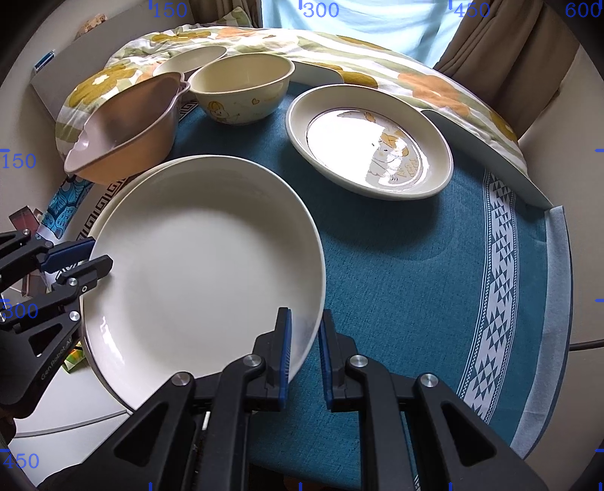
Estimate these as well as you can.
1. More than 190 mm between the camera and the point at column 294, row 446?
No.
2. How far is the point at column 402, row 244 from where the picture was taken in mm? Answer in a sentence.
From the look of it, the point at column 402, row 244 is 180 mm from the camera.
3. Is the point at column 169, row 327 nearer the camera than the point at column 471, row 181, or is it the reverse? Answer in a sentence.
Comparing the point at column 169, row 327 with the point at column 471, row 181, the nearer to the camera is the point at column 169, row 327.
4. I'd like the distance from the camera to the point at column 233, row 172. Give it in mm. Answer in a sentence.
From where the picture was taken, the point at column 233, row 172 is about 147 mm away.
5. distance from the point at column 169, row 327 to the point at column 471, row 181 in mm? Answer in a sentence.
Between the point at column 169, row 327 and the point at column 471, row 181, the distance is 339 mm.
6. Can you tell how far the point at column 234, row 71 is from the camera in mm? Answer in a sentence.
The z-distance from the camera to the point at column 234, row 71 is 203 mm.
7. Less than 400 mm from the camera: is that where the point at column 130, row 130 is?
Yes.
